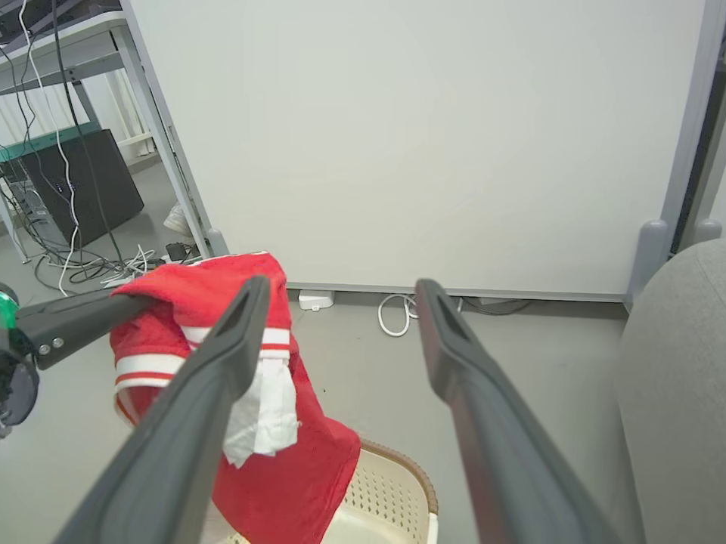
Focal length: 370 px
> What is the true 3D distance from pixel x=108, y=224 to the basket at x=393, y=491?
80.9 inches
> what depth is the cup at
I'd need a view that shows the cup, and this one doesn't.
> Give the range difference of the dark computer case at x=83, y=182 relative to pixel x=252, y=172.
34.0 inches
